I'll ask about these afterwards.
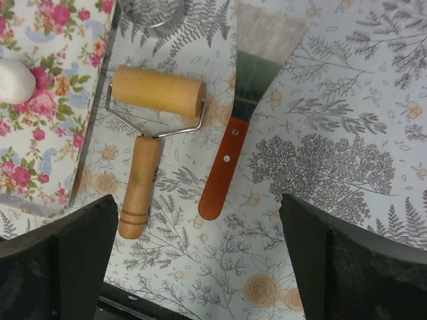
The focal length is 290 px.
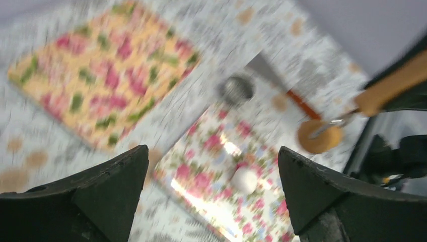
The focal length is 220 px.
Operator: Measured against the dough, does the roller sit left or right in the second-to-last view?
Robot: right
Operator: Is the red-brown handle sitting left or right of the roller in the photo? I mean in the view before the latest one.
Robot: right
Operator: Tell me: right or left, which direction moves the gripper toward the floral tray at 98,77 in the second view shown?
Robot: left
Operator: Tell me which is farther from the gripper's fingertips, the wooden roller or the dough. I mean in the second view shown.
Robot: the dough
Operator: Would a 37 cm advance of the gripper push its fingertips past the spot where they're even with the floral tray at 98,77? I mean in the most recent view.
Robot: yes
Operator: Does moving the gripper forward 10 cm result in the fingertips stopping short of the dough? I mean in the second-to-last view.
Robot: yes
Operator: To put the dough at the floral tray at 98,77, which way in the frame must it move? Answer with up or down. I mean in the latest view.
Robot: up
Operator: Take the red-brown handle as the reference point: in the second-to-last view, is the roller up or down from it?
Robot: up
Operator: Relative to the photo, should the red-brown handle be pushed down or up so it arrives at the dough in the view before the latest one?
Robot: up
